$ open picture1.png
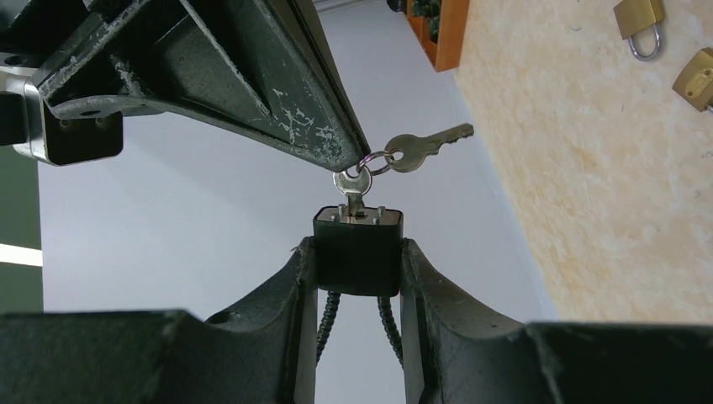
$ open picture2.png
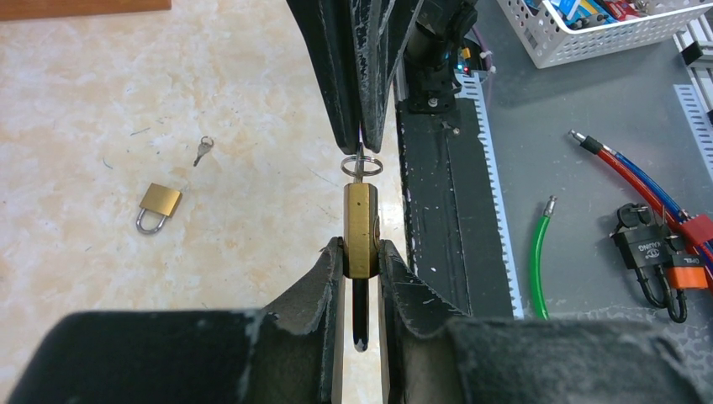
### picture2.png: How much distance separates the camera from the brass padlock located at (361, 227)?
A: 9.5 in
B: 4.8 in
B

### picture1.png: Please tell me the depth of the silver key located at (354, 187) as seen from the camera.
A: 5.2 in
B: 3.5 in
A

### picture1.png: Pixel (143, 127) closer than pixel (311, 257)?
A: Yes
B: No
B

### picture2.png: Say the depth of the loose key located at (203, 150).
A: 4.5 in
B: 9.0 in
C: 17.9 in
C

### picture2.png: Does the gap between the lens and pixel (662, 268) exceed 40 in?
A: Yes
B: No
B

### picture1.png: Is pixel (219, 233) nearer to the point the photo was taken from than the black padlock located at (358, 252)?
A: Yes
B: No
B

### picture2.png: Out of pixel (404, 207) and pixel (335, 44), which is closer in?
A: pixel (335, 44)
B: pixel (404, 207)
A

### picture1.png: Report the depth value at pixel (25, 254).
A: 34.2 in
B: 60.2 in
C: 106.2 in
B

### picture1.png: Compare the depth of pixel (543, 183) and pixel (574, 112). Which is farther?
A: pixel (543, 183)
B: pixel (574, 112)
A

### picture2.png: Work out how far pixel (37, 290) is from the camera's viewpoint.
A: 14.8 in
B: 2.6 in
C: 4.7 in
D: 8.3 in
A

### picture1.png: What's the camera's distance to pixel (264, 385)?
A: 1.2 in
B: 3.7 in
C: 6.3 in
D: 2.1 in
D

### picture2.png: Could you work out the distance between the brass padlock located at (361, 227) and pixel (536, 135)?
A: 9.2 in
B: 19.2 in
B

